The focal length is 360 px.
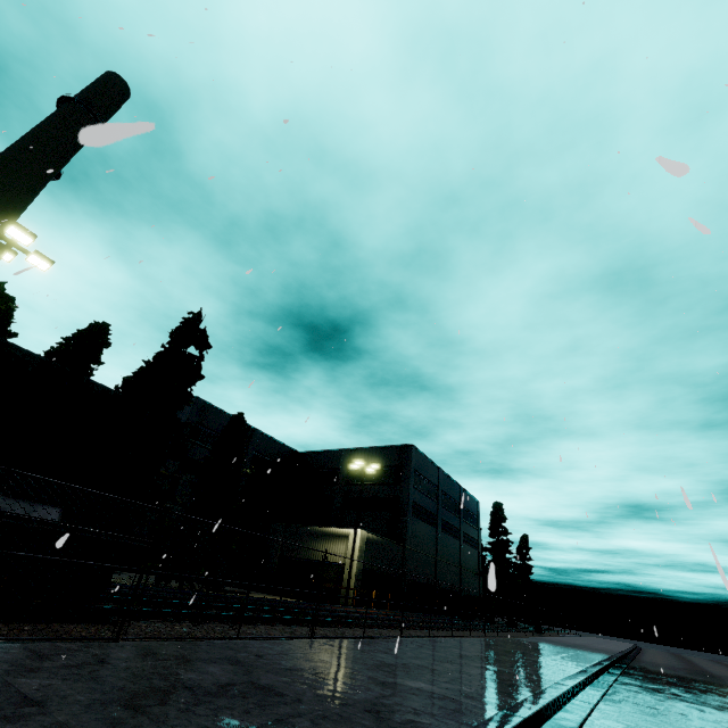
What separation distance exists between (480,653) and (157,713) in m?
11.8

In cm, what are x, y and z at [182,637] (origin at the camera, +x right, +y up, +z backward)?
(-349, -526, -700)

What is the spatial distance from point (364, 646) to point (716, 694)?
14.4 m

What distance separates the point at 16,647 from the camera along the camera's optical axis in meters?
4.58

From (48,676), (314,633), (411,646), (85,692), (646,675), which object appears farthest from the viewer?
(646,675)

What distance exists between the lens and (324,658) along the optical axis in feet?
23.0

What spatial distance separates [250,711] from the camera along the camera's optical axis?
3.72 meters

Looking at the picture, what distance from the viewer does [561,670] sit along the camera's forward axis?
1068 centimetres

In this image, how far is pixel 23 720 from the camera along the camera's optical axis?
110 inches

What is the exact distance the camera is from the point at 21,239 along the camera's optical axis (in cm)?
1248

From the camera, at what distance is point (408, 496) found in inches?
1433

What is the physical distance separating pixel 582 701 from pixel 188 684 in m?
8.58

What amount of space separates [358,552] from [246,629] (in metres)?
20.6

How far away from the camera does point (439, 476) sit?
4428 centimetres

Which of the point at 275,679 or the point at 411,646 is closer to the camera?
the point at 275,679

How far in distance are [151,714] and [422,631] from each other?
1573 centimetres

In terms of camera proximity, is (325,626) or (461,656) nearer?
(461,656)

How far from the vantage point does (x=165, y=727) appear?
3.07m

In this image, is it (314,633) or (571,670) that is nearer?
(314,633)

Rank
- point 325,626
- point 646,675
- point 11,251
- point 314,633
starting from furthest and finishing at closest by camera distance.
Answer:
1. point 646,675
2. point 11,251
3. point 325,626
4. point 314,633

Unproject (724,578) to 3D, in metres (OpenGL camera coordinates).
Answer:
(1.54, -0.92, -1.56)

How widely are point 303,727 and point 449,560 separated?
149 ft

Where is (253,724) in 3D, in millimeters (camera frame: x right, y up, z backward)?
(-1042, -3383, -3420)
